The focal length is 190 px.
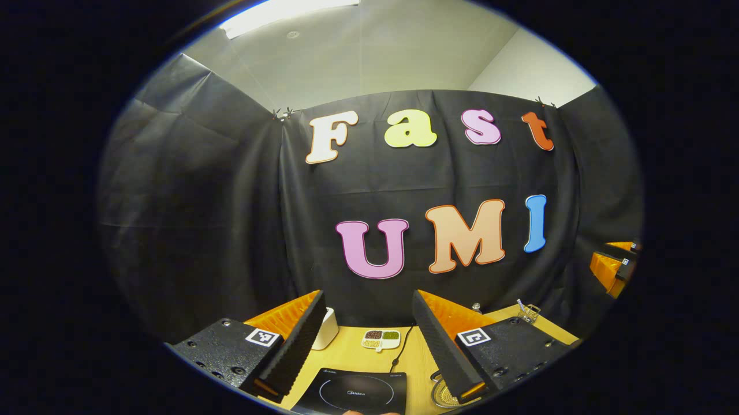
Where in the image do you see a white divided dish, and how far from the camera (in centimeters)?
(380, 338), 57.6 centimeters

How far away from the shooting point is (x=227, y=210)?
53.5 centimetres

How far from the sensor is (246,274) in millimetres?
559

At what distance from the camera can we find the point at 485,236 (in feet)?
2.075

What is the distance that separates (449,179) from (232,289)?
0.948 m

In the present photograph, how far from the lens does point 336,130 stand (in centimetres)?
76.2

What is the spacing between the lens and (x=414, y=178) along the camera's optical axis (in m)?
0.685

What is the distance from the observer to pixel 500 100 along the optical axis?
2.022ft

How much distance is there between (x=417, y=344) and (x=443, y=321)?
0.675m

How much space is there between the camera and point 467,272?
0.645 metres

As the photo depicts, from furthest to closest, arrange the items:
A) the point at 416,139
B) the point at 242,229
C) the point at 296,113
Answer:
the point at 296,113
the point at 416,139
the point at 242,229

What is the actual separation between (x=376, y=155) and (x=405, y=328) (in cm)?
86.0

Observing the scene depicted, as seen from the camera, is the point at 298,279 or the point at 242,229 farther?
the point at 298,279

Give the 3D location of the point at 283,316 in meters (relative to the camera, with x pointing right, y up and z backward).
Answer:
(-0.061, -0.085, -0.100)

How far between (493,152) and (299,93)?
52.17 inches

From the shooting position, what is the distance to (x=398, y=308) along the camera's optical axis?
69.9 cm

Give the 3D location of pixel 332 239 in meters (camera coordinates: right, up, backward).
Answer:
(-0.157, -0.137, -0.747)

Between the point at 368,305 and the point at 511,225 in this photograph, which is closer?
the point at 511,225
